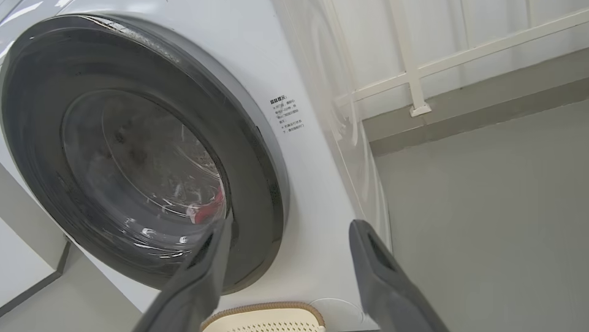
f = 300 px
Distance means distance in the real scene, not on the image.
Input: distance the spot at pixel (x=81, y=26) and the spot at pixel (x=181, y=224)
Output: 0.39 m
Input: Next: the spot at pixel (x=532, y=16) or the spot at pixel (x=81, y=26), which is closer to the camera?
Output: The spot at pixel (x=81, y=26)
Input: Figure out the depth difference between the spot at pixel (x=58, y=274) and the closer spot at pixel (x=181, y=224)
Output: 0.95 m
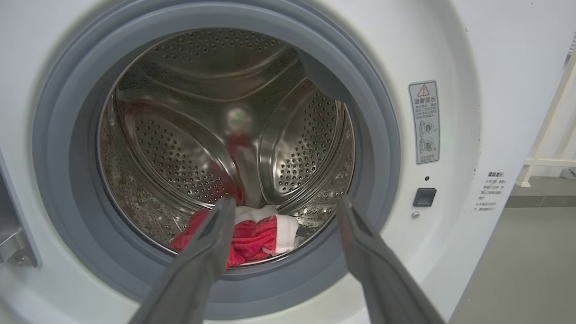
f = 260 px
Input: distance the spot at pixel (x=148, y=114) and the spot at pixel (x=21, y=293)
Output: 0.39 m
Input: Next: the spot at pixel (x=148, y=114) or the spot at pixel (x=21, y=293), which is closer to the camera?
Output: The spot at pixel (x=21, y=293)
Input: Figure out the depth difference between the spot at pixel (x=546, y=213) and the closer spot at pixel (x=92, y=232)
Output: 1.03 m
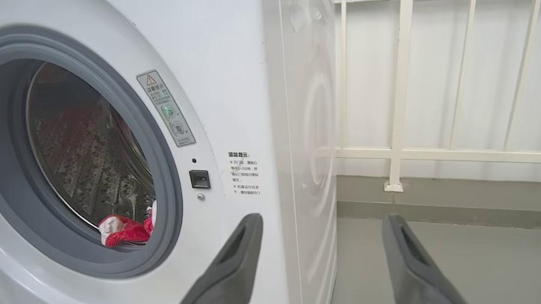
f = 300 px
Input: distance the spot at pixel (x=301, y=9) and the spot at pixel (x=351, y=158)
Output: 1.08 m
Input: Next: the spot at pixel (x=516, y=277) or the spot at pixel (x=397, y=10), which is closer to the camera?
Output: The spot at pixel (x=516, y=277)
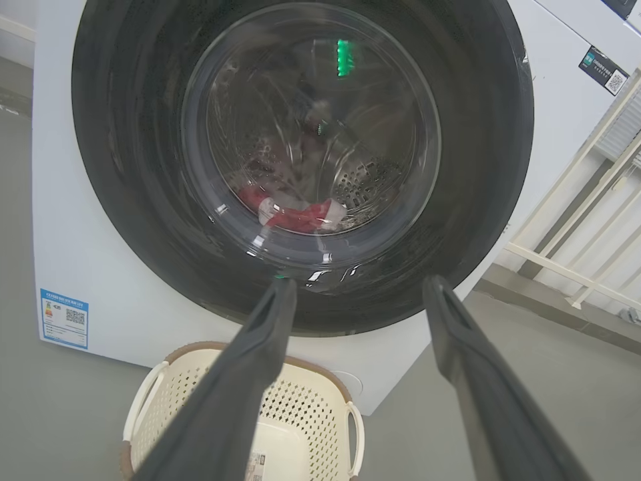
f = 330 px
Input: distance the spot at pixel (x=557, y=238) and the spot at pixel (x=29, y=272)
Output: 1.87 m
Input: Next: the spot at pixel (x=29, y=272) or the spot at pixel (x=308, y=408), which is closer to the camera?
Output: The spot at pixel (x=308, y=408)
